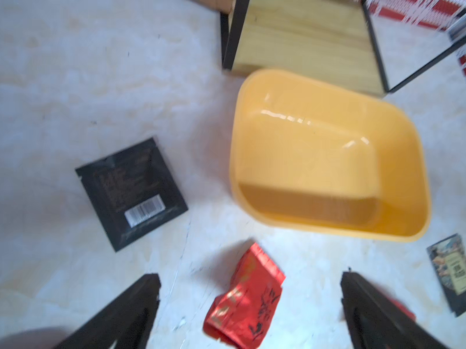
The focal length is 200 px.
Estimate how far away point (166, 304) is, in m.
0.196
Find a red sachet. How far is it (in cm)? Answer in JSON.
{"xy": [239, 315], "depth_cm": 17.4}
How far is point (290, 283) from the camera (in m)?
0.234
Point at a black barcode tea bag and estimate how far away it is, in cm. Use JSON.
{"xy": [128, 183], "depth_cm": 20.7}
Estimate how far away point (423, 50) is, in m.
0.430
